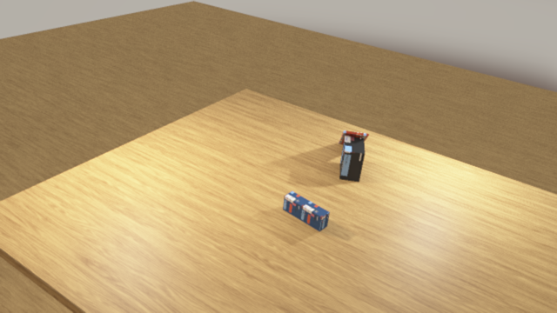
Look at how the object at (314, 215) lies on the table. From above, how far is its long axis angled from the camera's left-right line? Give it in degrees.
Roughly 42°.
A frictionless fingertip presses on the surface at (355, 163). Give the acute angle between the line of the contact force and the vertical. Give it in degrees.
Roughly 90°.
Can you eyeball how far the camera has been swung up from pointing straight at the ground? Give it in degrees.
Roughly 60°.
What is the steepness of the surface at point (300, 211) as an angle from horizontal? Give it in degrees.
Roughly 89°.
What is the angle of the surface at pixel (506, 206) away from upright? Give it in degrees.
Roughly 90°.
